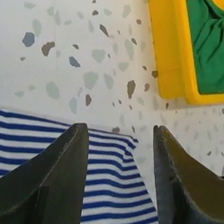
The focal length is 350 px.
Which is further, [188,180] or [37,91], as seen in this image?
[37,91]

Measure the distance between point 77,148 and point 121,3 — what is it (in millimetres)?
352

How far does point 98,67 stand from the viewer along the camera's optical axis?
395 mm

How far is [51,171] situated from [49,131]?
0.241 metres

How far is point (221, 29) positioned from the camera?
553mm

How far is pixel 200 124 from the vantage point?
545mm

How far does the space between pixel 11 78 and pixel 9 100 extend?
19mm

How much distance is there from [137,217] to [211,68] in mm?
249

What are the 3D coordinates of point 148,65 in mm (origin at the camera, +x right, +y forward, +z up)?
(50, 464, 62)

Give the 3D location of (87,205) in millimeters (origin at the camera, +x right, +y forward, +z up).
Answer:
(-23, 360, -91)

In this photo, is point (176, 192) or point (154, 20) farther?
point (154, 20)

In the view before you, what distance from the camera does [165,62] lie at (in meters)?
0.461

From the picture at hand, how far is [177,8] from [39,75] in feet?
0.668

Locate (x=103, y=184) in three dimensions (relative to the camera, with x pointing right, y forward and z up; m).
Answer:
(-0.008, 0.377, -0.075)

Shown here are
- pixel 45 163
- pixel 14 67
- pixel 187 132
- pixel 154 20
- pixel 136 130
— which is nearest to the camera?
pixel 45 163

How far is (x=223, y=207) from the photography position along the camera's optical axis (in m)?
0.069

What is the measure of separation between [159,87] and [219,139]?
178 mm

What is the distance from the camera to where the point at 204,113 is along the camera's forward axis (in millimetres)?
558

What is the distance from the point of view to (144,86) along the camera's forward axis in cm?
45.3

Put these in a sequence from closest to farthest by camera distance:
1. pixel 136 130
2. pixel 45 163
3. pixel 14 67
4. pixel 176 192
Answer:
pixel 176 192
pixel 45 163
pixel 14 67
pixel 136 130

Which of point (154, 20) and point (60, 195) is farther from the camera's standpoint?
point (154, 20)

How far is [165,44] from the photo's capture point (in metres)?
0.458

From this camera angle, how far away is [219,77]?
0.531 meters
